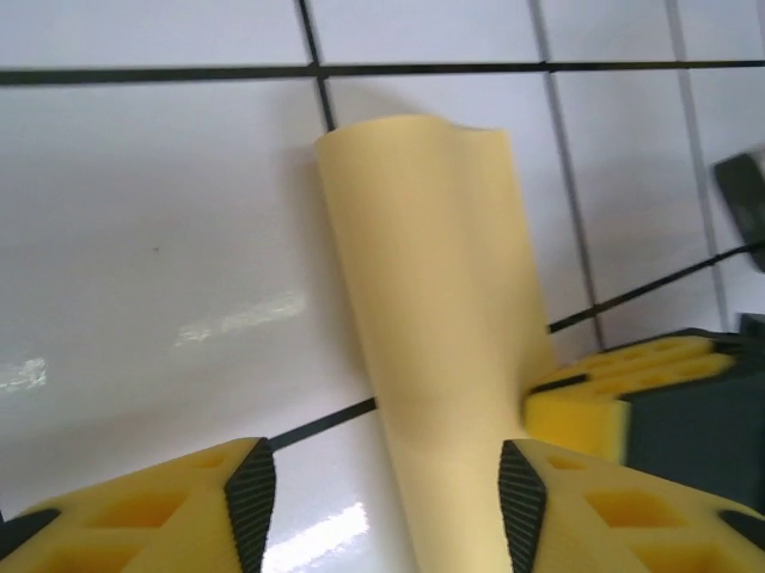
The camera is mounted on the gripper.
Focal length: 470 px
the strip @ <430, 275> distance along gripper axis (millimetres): 58
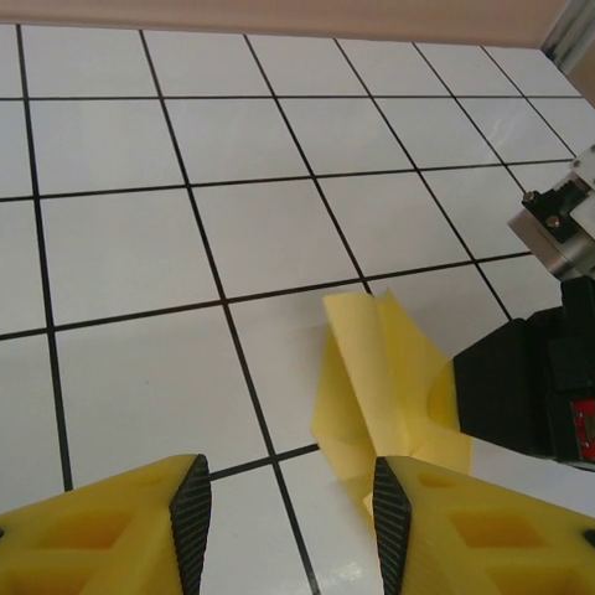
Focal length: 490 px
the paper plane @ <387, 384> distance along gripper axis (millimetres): 166
